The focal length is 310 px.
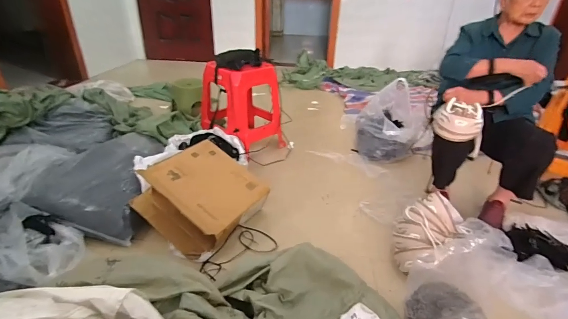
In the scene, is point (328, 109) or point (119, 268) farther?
point (328, 109)

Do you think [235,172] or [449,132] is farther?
[235,172]

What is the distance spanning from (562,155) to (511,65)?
0.943m

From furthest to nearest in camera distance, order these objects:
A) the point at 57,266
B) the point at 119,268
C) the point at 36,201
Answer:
the point at 36,201
the point at 57,266
the point at 119,268

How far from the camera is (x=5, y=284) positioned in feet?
3.010

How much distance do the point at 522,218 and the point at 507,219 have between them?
5.5 cm

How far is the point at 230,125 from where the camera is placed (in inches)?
63.51

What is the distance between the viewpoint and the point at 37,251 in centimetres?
100.8

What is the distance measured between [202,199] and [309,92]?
1.939m

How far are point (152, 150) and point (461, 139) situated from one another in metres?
1.343

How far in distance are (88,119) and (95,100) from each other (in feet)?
0.382

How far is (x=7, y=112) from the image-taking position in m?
1.532

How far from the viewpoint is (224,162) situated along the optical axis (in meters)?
1.309

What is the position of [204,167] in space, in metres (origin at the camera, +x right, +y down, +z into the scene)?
(-0.324, 0.032, 1.262)

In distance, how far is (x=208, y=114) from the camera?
1.751m

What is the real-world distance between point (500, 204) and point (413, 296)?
2.406ft

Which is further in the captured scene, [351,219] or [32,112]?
[32,112]

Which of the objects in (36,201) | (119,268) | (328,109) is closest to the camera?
(119,268)

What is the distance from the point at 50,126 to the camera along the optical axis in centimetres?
158.2

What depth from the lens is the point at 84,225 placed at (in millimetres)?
1130

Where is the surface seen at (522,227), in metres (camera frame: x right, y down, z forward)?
(0.974, 0.276, 1.258)

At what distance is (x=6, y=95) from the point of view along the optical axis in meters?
1.727

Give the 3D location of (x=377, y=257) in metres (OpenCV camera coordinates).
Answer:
(0.345, 0.363, 1.141)
